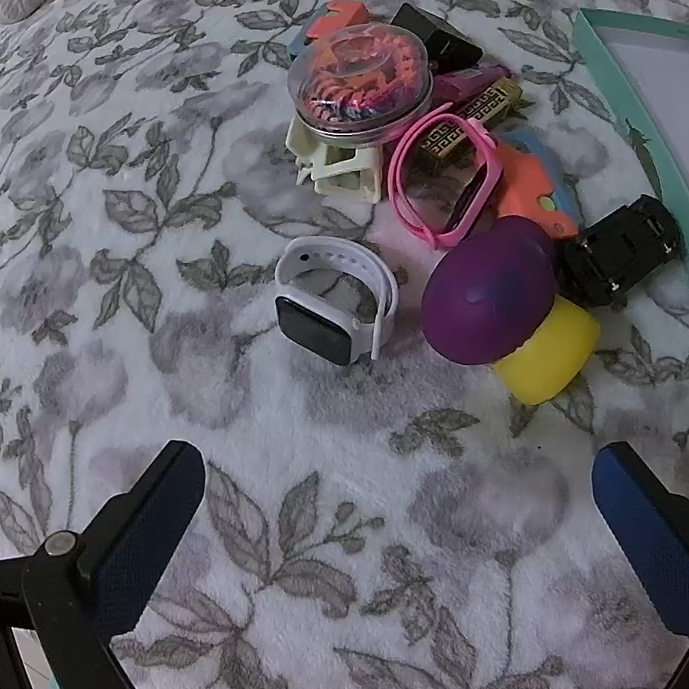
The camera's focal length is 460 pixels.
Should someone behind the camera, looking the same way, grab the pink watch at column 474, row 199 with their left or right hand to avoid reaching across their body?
Right
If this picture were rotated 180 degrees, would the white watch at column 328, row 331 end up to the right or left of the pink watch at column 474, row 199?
Right
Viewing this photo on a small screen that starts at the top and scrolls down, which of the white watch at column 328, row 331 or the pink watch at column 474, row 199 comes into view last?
The white watch
